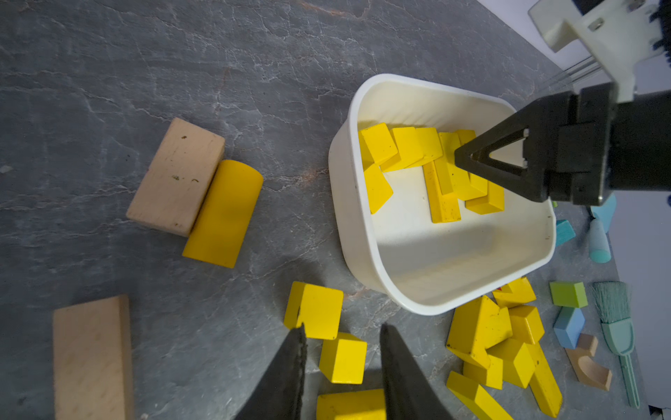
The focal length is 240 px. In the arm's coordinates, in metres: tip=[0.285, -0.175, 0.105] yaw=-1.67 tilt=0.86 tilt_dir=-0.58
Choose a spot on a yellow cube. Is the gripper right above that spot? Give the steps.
Yellow cube: at (343, 358)
Going straight down, the gripper lands at: (278, 311)
Offset right in the picture ≈ 0.040 m
Offset up in the picture ≈ -0.028 m
Picture right, in the arm's axes = (cos(yaw), sin(yaw)) = (cos(-1.67), sin(-1.67)) = (-0.099, -0.995)
Picture up, in the arm's axes = (-sin(yaw), cos(yaw)) = (0.995, -0.099)
Move = offset right × picture right + offset up × picture up = 0.040 × (-0.099, -0.995) + (-0.028) × (0.995, -0.099) = (-0.032, -0.037) m
New position = tip + move = (0.285, -0.175) + (-0.032, -0.037) = (0.253, -0.212) m
Distance to move = √((-0.032)² + (-0.037)²) = 0.049 m
Lined up (within 0.02 m)? 0.049 ≥ 0.02, so no
